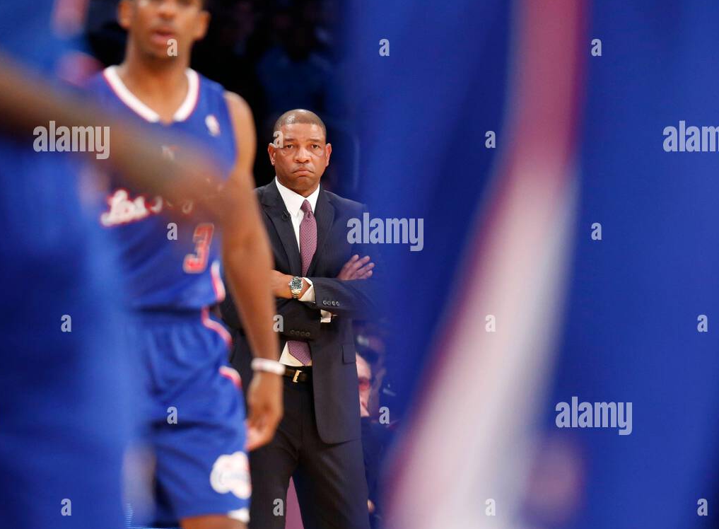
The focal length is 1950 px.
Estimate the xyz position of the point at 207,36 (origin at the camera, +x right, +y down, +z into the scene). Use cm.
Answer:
(-52, -77, 664)

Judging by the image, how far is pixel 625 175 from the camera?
6863mm

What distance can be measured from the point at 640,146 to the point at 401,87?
0.88m

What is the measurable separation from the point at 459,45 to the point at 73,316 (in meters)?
1.63

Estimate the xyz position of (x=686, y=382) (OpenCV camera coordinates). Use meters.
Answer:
(1.16, 0.42, 6.88)

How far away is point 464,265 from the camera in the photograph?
6.78m

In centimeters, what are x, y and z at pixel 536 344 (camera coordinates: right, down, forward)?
(62, 28, 681)

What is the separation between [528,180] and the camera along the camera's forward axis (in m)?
6.80

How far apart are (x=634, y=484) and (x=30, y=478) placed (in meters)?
2.09

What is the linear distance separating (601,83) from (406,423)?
138cm

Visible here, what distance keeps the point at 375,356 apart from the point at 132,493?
0.95 meters

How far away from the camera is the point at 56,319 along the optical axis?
653cm

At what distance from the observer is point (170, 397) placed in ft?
21.0

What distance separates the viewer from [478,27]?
6.82 m

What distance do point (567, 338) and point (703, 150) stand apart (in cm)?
82

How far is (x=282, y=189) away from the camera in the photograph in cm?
670

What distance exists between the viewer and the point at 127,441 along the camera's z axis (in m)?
6.43

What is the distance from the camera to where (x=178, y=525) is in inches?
254
